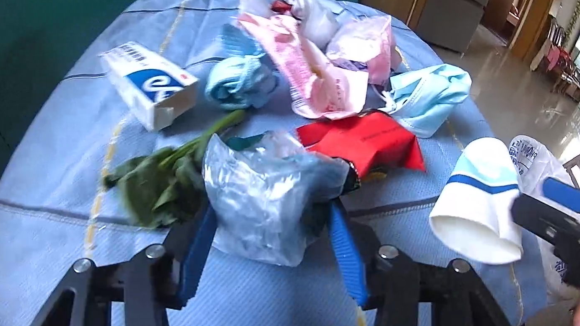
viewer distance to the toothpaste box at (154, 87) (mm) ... 178
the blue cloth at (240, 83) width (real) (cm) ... 5.5
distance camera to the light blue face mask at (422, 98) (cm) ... 18.0
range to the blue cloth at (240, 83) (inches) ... 7.2
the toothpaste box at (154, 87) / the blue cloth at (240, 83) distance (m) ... 0.066
